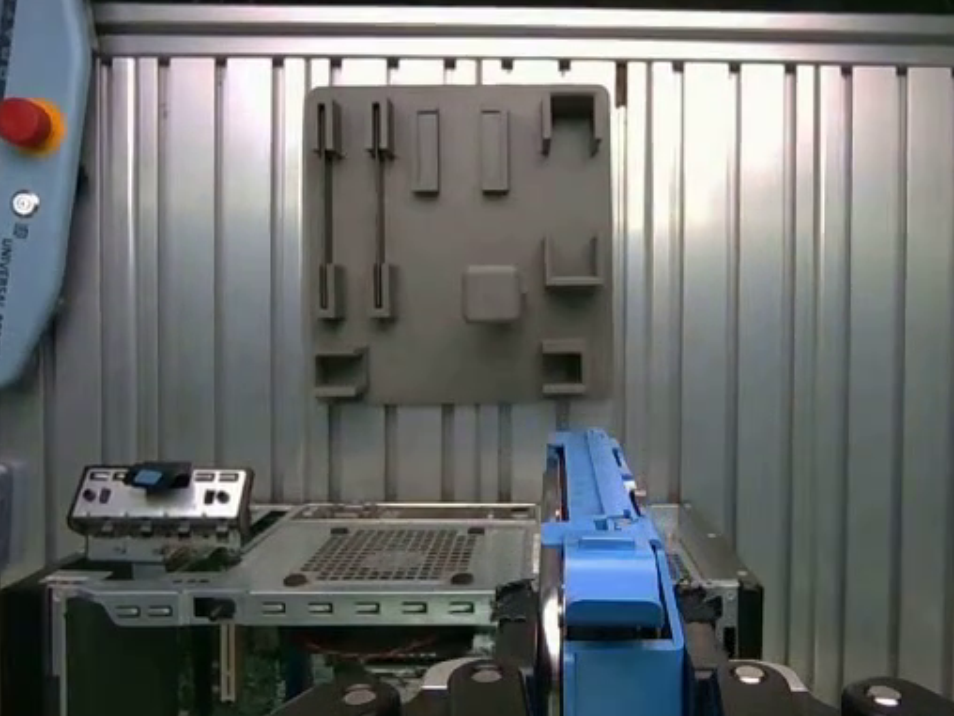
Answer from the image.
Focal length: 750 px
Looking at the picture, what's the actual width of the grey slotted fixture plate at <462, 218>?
about 20.5 centimetres

